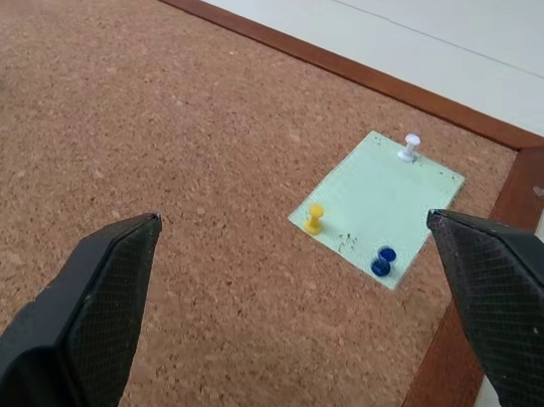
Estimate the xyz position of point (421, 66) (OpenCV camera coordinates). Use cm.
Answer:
(10.2, -9.3, 26.9)

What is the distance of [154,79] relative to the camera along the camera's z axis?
22.7 cm

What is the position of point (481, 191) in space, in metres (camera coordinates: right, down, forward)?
(0.097, -0.006, 0.187)

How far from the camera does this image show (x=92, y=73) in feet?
0.745

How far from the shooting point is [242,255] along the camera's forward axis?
0.519 feet

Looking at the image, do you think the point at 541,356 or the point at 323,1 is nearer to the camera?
the point at 541,356

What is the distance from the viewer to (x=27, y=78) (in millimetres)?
222

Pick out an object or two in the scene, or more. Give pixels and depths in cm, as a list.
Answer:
- green note (377, 204): 17.8 cm

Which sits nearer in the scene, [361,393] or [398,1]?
[361,393]

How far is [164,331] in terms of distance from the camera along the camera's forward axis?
0.453ft

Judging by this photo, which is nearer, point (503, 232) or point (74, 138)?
point (503, 232)

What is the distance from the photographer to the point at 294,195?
7.07 inches

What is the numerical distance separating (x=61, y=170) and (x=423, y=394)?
173 mm

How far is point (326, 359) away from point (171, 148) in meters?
0.119

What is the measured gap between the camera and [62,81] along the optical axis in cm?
22.1

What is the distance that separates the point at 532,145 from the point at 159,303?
19.7 cm

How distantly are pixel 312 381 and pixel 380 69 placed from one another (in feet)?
0.681

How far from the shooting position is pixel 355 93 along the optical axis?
0.228m
